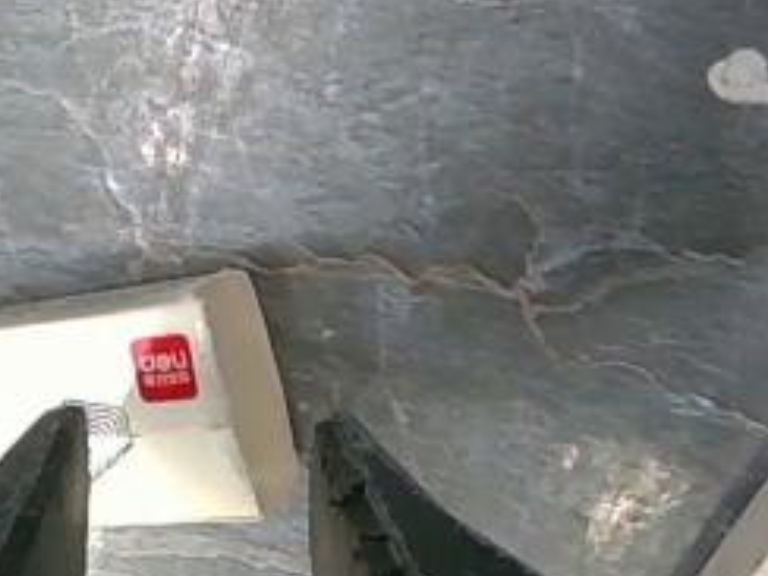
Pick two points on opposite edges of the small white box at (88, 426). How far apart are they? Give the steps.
Physical size ≈ 3.1 cm
Endpoints: (67, 301), (105, 525)
Size in pixels = √((105 - 67)² + (525 - 301)²) = 227 px
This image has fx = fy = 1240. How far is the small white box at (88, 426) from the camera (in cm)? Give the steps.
Depth = focal length · physical size / size in pixels = 1240 · 3.1 / 227 = 16.9 cm
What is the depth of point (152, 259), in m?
0.173
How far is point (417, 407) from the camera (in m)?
0.166
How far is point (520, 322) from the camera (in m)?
0.157
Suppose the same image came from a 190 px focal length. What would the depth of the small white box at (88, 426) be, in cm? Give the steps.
Depth = focal length · physical size / size in pixels = 190 · 3.1 / 227 = 2.6 cm
